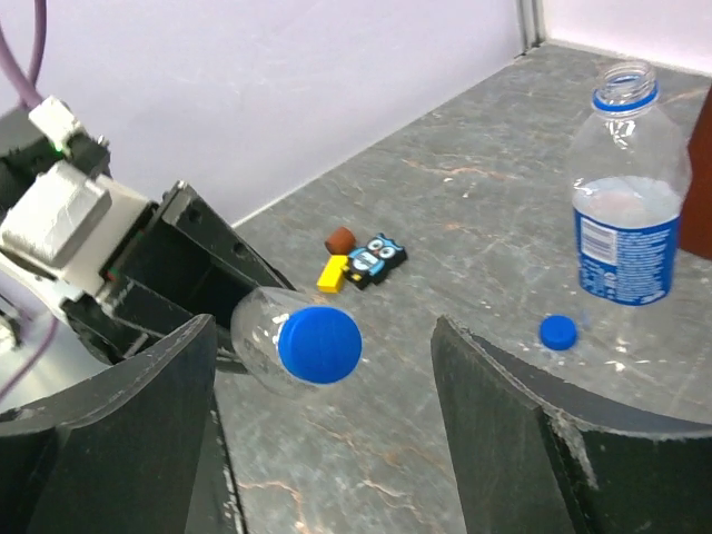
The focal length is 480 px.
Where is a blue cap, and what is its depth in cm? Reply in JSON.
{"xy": [319, 336], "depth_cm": 18.2}
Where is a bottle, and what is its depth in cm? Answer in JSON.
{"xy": [628, 156], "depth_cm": 27.1}
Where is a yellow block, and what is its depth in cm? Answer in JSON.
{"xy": [333, 275], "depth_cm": 57.0}
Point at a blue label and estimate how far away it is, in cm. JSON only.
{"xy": [624, 255], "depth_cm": 31.3}
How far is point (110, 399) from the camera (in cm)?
8.2
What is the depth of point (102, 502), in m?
0.073
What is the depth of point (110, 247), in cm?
25.1
